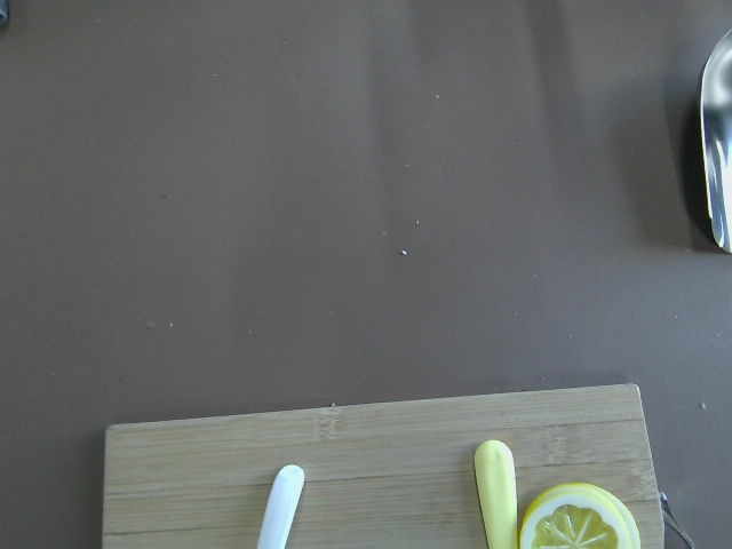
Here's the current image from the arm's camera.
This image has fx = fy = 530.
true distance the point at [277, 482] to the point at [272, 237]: 160 millimeters.
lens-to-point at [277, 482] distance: 308 millimeters.
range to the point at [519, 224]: 356 millimeters.
